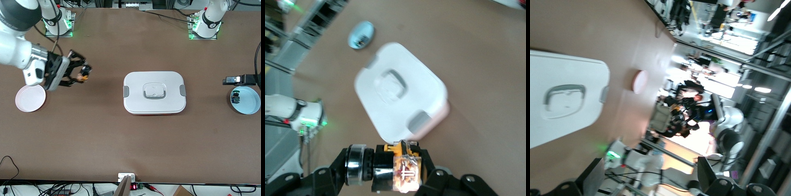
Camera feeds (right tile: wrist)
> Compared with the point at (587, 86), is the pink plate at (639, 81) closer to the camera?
No
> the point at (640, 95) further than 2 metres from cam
No
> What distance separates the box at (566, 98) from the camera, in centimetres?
42.7
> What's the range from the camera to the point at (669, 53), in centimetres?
157.2
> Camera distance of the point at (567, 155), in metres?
0.747
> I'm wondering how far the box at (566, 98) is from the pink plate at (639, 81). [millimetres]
745
